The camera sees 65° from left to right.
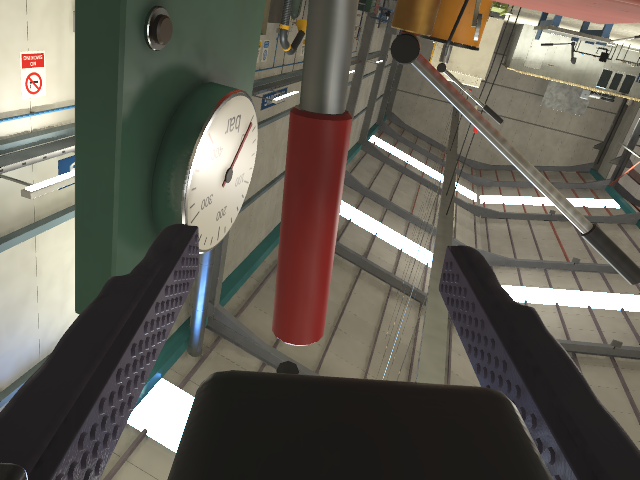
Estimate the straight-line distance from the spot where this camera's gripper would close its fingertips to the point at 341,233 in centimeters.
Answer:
1731.2

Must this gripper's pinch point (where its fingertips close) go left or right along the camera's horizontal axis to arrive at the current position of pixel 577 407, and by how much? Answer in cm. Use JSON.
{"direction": "right", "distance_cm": 4.8}

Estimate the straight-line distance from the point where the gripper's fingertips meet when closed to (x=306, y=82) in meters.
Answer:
0.06

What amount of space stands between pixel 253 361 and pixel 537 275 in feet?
46.09

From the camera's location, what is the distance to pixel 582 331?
16.51 metres

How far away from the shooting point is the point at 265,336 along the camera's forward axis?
11.54 metres

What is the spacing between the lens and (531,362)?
10.8 cm

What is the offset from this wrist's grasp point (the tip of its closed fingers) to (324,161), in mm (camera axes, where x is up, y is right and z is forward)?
(33, 1, 6)

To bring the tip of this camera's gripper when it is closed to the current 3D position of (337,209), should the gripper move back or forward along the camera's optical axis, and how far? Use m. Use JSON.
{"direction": "forward", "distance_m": 0.019}

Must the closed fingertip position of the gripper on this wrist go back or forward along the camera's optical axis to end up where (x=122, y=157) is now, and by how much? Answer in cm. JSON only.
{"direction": "forward", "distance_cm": 12.4}

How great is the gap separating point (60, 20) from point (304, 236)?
5655mm

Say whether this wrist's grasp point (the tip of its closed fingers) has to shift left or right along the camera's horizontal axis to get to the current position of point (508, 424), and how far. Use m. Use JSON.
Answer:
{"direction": "right", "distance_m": 0.016}

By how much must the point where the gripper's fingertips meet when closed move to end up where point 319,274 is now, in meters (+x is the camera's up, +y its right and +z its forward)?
(-0.007, -0.001, 0.026)

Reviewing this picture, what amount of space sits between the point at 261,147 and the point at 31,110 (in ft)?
23.48

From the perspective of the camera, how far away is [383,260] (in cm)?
1749.4

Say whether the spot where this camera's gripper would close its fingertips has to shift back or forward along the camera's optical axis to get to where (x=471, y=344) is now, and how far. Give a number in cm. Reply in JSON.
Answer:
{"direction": "back", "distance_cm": 3.2}

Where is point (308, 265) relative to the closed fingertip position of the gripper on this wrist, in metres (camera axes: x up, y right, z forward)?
(-0.004, -0.005, 0.023)

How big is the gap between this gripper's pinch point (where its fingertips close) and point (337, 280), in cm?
1488.7

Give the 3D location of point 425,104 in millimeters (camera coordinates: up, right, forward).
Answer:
(9420, 7335, 35242)

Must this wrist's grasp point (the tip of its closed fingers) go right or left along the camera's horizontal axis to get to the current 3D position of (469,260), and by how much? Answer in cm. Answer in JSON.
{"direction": "right", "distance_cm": 4.5}
